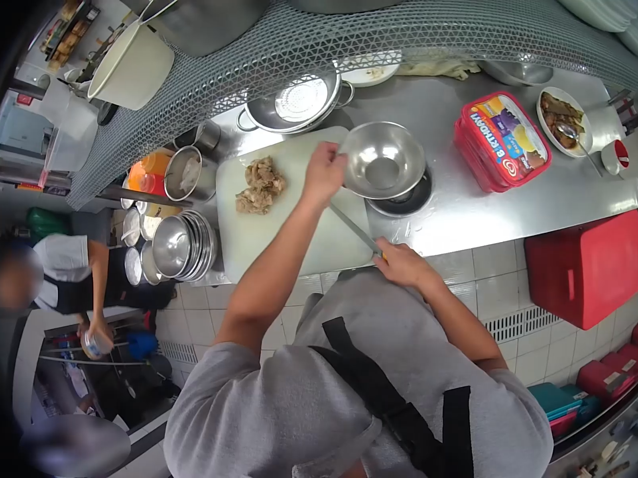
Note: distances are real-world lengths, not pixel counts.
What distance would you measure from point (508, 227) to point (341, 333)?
0.507 m

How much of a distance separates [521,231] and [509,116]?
0.290 meters

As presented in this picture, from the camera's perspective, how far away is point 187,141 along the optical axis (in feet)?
2.230

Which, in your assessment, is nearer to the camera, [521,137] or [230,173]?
[521,137]

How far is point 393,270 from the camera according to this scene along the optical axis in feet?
1.394

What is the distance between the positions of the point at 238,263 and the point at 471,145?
631 millimetres

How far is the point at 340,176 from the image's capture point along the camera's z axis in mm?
385

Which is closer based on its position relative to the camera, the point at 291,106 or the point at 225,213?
the point at 291,106

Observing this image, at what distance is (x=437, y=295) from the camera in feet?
1.205

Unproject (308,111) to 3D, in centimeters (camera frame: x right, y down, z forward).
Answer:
(-3.3, -31.4, 55.2)

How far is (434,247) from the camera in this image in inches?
20.50

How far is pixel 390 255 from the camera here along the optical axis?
43.8cm

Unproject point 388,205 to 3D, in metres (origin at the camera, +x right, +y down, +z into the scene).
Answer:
(0.151, -0.075, 0.522)

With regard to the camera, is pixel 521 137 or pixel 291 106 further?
pixel 291 106

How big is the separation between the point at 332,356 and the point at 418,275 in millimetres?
236

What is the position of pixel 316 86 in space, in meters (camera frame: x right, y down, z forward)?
(-0.018, -0.386, 0.537)

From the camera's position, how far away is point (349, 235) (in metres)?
0.560

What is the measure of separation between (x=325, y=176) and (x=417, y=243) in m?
0.285

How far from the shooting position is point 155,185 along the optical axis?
624mm

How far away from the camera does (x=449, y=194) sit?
1.686ft

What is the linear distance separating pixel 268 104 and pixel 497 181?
57.8 centimetres
